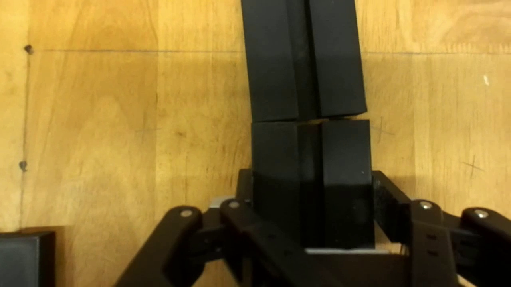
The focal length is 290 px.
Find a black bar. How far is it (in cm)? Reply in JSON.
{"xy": [346, 136], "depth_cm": 15.2}
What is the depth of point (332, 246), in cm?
15.1
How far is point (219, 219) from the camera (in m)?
0.118
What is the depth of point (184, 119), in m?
0.173
